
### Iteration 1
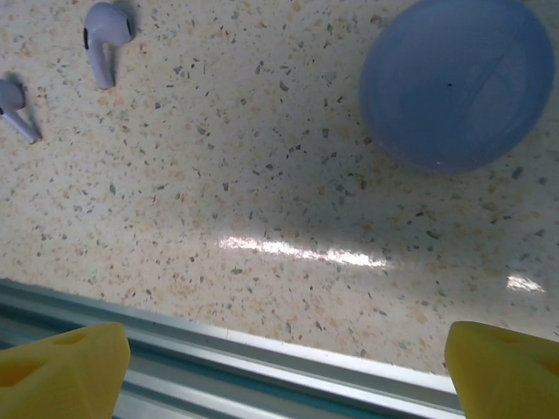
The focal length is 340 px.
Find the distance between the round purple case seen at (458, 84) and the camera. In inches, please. 3.5
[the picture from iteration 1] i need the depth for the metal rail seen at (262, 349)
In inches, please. 6.1
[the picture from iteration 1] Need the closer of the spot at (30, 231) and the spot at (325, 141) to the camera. spot at (325, 141)

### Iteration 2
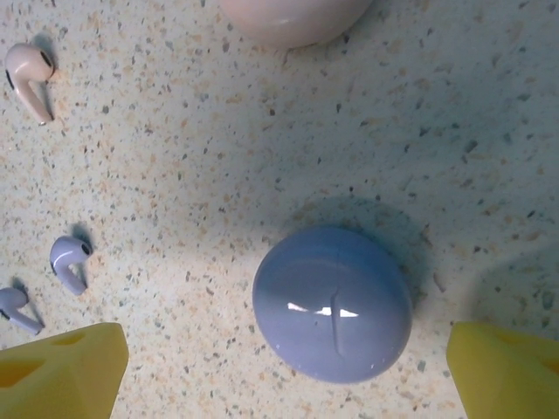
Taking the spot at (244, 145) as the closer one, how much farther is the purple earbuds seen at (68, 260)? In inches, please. 1.6
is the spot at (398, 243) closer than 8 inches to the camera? yes
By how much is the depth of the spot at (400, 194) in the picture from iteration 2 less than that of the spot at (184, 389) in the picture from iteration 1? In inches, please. 3.0

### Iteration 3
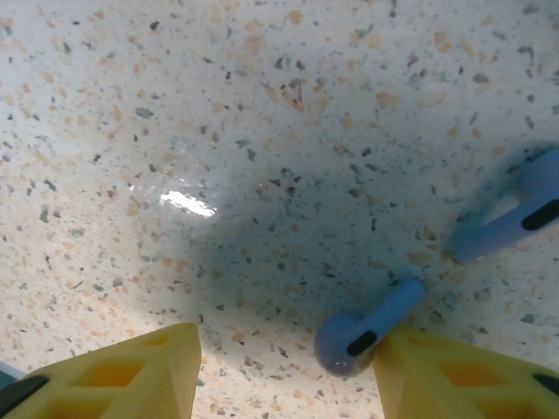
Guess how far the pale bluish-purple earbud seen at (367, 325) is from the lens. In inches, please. 3.2
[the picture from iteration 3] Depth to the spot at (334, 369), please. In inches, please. 3.4

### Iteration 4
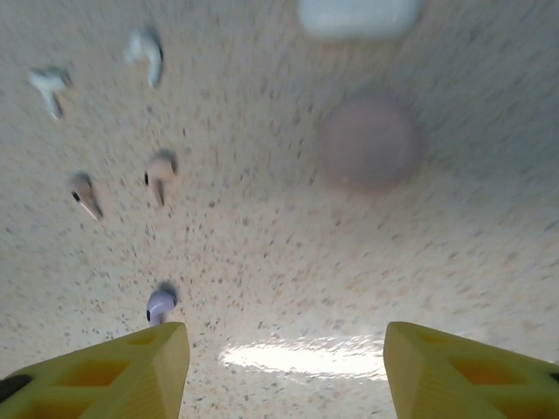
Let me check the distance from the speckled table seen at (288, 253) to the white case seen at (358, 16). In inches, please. 4.9
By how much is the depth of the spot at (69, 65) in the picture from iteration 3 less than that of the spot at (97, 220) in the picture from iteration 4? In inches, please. 5.8
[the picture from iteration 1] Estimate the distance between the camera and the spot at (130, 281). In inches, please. 6.9
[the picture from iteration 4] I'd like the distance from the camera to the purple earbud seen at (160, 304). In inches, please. 8.4
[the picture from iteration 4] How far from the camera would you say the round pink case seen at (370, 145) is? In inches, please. 7.0
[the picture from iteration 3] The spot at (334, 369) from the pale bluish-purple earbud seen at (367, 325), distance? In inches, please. 0.6
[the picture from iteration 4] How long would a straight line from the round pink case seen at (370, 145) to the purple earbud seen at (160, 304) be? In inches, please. 6.2
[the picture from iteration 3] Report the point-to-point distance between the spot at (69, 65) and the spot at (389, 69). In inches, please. 3.0
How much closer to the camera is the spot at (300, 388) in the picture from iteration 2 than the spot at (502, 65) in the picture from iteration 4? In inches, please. 1.1
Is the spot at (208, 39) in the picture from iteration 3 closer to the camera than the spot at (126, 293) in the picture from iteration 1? yes
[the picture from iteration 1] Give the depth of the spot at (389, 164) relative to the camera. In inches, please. 4.7
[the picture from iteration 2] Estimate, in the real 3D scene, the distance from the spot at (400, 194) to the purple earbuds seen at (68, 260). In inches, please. 5.9
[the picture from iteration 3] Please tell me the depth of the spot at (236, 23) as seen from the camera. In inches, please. 2.9
